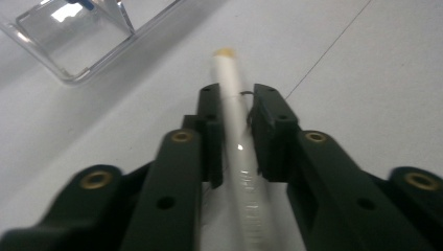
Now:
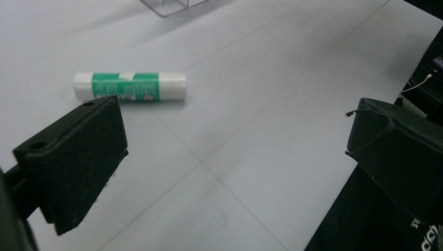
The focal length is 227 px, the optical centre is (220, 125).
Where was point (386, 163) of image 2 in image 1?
on the gripper
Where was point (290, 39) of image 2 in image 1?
[411, 74]
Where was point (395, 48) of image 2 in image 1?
out of view
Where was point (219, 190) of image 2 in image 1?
out of view
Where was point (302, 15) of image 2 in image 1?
out of view
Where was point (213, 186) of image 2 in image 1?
out of view
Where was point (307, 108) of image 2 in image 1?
out of view
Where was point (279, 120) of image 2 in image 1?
out of view
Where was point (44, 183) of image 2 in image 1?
on the gripper
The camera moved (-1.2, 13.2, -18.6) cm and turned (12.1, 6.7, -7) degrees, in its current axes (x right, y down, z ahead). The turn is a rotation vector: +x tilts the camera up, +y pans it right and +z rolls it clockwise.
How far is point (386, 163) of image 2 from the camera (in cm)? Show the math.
Match in image 1: it moves with the camera, so can't triangulate
Estimated depth ≈ 7.0 cm
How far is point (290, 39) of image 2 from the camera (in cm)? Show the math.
Match in image 1: (411, 74)
Lens distortion: small
Without the rotation = (411, 74) rotated by (-12.1, -6.7, 7) degrees = (369, 145)
Disparity in y = 145 − 39 = 106 px
Pixels from centre = 145 − 125 = 20 px
Depth = (focal length × move down − pixels from centre × move ahead) ÷ disparity = (227 × 13.2 − 20 × (-18.6)) ÷ 106 = (2996.4 − (-372)) ÷ 106 = 3368.4 ÷ 106 = 31.8 cm
